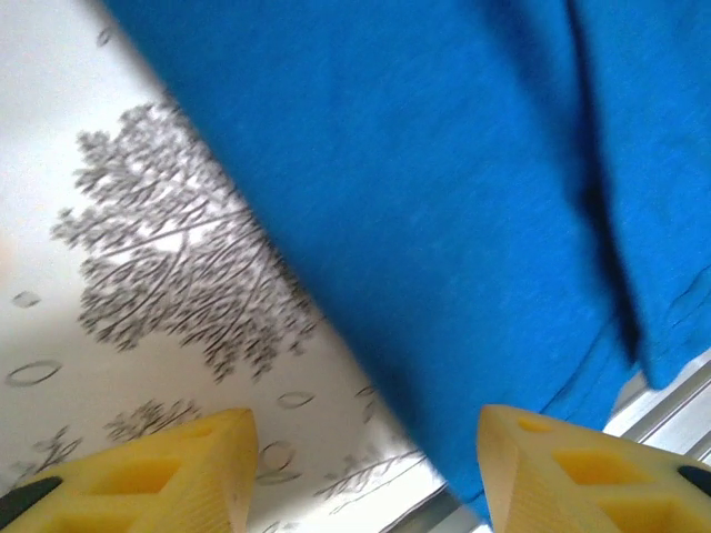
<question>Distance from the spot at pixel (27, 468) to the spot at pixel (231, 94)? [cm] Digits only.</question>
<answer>8.0</answer>
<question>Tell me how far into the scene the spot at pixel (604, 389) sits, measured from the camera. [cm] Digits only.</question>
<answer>13.7</answer>
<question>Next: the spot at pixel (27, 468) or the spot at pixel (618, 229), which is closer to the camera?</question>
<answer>spot at pixel (27, 468)</answer>
